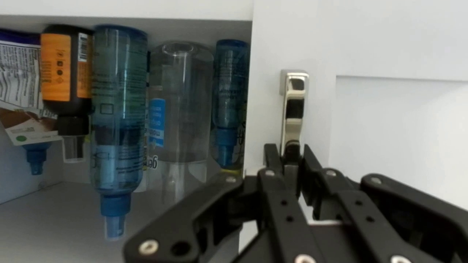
### Distance of the shiny handle from the lens?
About 15.5 cm

### Of the two, the cupboard and the orange label, which one is farther back?
The cupboard

